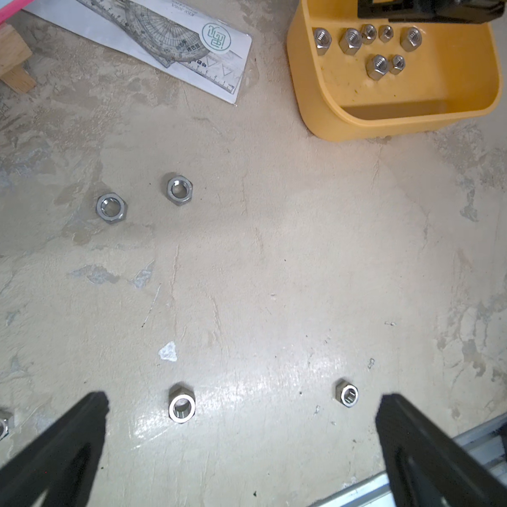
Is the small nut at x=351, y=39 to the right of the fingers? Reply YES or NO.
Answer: YES
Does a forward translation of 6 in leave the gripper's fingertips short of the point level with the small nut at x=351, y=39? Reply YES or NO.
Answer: YES
